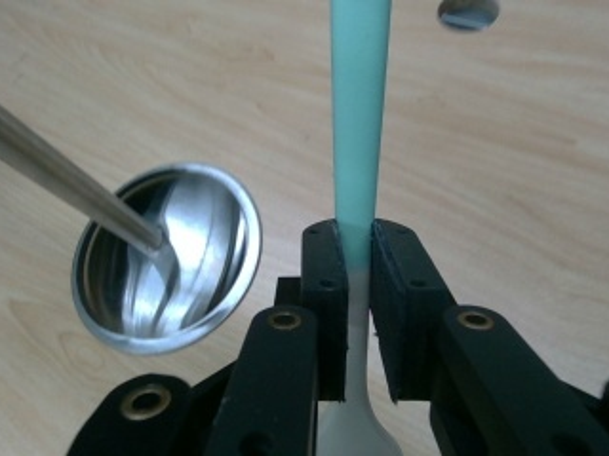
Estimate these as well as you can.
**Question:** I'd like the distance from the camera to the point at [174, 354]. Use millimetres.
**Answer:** It's about 274 mm away.

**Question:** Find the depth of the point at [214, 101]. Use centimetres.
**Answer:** Approximately 35.8 cm.

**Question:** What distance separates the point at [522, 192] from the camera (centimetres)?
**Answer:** Approximately 26.8 cm.

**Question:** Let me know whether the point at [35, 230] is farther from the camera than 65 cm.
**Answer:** No.

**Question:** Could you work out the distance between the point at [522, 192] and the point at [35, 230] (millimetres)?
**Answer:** Estimated: 371 mm.

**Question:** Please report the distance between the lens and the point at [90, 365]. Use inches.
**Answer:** It's roughly 11.1 in from the lens.

